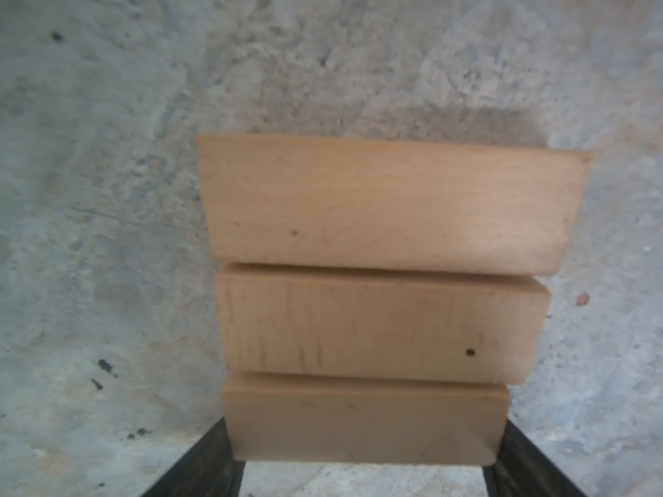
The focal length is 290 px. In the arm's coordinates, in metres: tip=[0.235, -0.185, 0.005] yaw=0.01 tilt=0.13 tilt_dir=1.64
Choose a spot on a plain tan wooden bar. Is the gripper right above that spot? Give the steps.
Plain tan wooden bar: pixel (291, 417)
Spot straight below the gripper: (356, 423)
Offset right in the image ≈ -0.017 m
Offset up in the image ≈ 0.017 m
Image right, in the arm's axes = (cos(yaw), sin(yaw)) = (cos(0.01), sin(0.01)) = (1.000, 0.010)
Image up, in the arm's axes = (-sin(yaw), cos(yaw)) = (-0.010, 1.000)
Move = offset right · image right + offset up · image up = -0.017 · (1.000, 0.010) + 0.017 · (-0.010, 1.000) = (-0.017, 0.017) m
Goal = tip + move = (0.235, -0.185) + (-0.017, 0.017) = (0.218, -0.168) m
Distance to move = √((-0.017)² + 0.017²) = 0.024 m
Lined up (within 0.02 m)? 0.024 ≥ 0.02, so no
